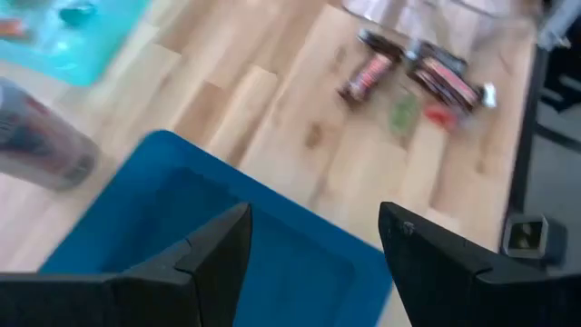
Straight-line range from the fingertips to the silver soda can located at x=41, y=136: 0.25 metres.
